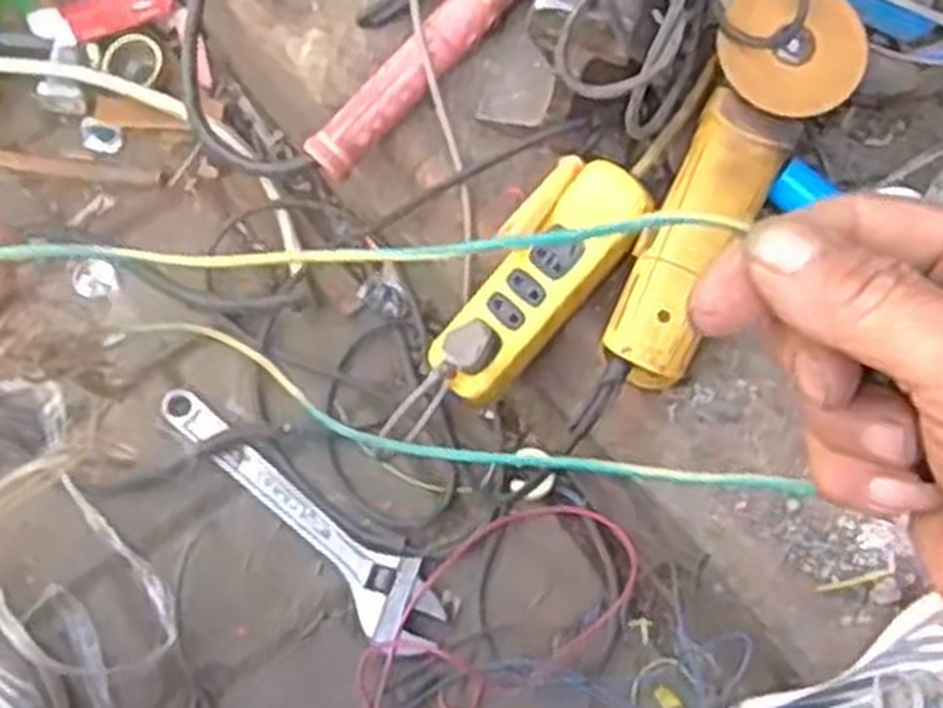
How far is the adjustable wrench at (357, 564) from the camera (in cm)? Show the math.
Opposite edges: (179, 388), (427, 650)
Physical size parallel to the image plane ≈ 28.5 cm
Size in the image = √((427 - 179)² + (650 - 388)²) = 361 px
Focal length ≈ 1150 px
Distance = focal length × physical size / size in the image = 1150 × 28.5 / 361 = 90.8 cm
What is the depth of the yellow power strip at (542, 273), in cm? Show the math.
Opposite edges: (635, 177), (449, 390)
Physical size parallel to the image plane ≈ 19.8 cm
Size in the image = √((635 - 449)² + (390 - 177)²) = 283 px
Distance = focal length × physical size / size in the image = 1150 × 19.8 / 283 = 80.5 cm
